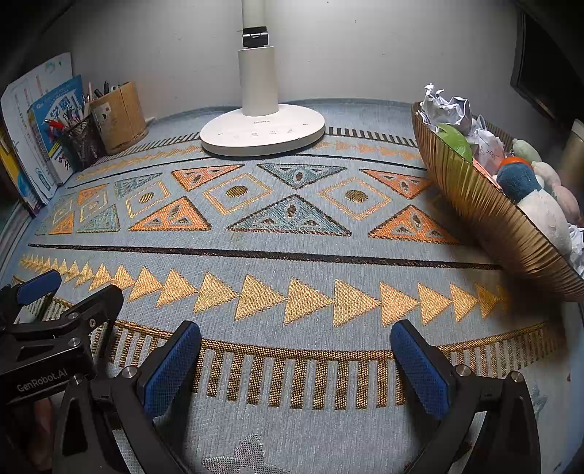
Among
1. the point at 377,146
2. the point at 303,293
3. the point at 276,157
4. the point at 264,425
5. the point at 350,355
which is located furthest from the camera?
the point at 377,146

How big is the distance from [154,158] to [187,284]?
0.222 meters

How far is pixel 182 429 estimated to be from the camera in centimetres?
7.9

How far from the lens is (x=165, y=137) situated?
28.1 cm

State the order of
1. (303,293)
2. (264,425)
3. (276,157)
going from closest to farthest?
(264,425), (303,293), (276,157)

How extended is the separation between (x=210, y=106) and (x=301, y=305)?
0.378 m

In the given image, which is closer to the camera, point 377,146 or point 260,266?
point 260,266

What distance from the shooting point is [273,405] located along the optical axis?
0.297 ft

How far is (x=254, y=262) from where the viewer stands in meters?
0.139

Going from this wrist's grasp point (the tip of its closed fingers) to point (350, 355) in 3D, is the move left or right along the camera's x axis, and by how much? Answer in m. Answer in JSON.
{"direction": "right", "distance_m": 0.027}

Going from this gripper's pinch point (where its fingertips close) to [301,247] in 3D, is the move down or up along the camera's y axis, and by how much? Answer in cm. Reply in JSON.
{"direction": "up", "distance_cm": 4.3}

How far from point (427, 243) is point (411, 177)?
0.091 m

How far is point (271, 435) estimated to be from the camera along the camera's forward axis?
81mm

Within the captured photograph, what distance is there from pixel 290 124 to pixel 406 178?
0.480 ft

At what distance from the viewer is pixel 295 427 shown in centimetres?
8.4

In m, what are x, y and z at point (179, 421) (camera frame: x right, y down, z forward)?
(-0.059, 0.084, 0.081)

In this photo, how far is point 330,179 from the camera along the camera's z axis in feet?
0.626

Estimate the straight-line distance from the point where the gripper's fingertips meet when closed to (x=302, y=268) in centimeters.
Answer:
3.1

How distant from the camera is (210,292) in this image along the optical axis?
127 mm

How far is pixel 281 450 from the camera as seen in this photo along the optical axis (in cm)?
7.6

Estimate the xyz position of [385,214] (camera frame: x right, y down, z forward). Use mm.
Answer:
(71, -35, 165)

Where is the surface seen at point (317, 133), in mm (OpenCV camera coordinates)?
(25, -139, 223)

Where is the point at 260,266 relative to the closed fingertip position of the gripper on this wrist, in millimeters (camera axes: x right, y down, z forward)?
(-22, -31, 8)

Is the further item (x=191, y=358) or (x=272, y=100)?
(x=272, y=100)

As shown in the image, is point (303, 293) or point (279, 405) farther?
point (303, 293)

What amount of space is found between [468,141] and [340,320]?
177 mm
